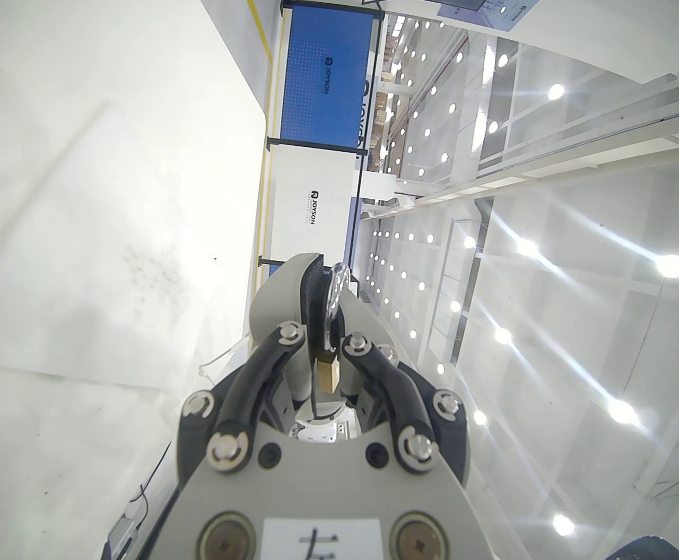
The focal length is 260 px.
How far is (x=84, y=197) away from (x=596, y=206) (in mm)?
6359

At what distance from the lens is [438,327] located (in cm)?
745.6

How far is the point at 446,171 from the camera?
708.7 centimetres

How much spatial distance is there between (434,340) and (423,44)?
9.168 meters

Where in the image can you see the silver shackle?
[337, 284]

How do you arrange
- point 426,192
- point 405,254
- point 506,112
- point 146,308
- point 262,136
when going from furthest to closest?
point 405,254 → point 426,192 → point 506,112 → point 262,136 → point 146,308

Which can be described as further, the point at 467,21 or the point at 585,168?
the point at 585,168

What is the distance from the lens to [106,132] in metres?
0.187

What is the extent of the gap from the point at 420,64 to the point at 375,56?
23.140 feet

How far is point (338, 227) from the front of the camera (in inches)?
121.35

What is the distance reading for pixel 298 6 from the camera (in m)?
2.514

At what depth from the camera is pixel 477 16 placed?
225.8cm

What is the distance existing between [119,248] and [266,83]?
2969 millimetres

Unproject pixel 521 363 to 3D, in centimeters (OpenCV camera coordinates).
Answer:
(402.4, 175.6, 516.8)

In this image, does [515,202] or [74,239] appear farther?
[515,202]

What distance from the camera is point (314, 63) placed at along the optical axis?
265.0cm

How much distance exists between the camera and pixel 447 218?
23.748 ft

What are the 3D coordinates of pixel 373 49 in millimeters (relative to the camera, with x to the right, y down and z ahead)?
(471, -2487, 2608)
